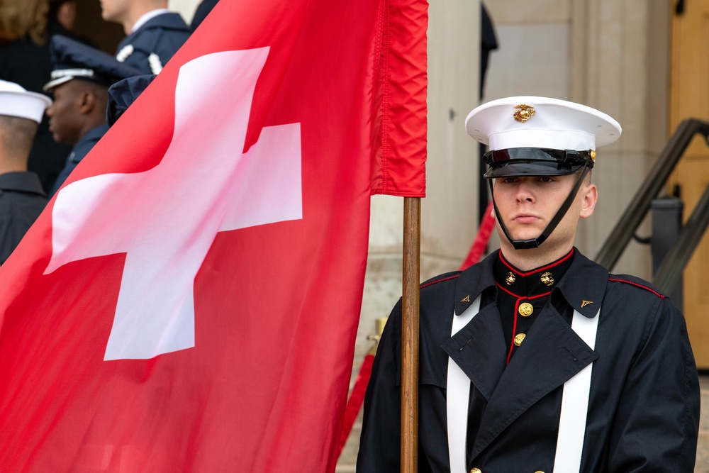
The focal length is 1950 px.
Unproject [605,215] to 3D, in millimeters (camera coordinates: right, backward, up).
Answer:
(1655, -12820, 135)

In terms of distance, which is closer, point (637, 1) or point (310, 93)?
point (310, 93)

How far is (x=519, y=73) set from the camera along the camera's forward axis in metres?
13.3

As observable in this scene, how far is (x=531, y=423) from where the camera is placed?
4398 mm

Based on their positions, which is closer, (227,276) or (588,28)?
(227,276)

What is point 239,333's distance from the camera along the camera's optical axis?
4750mm

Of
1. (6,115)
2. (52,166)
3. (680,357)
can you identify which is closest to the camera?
(680,357)

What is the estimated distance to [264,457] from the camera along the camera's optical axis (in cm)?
463

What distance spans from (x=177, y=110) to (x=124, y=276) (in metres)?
0.41

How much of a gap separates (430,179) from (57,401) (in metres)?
4.77

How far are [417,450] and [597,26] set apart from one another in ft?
28.1

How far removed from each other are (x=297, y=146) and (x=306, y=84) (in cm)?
16

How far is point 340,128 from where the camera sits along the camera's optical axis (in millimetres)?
4977

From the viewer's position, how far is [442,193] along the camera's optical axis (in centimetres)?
927

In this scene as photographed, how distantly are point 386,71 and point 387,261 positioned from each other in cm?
351

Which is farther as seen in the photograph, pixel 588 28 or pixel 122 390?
pixel 588 28

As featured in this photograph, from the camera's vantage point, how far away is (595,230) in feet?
42.1

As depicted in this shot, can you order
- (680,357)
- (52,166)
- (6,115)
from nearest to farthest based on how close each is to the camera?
(680,357) → (6,115) → (52,166)

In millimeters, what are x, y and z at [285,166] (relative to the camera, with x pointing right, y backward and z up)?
(-175, -4926, 178)

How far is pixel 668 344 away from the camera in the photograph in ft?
14.2

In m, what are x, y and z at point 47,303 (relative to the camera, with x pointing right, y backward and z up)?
(-0.70, -4.46, -0.15)

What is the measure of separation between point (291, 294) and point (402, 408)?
431 mm

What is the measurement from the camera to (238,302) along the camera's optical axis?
15.7 ft
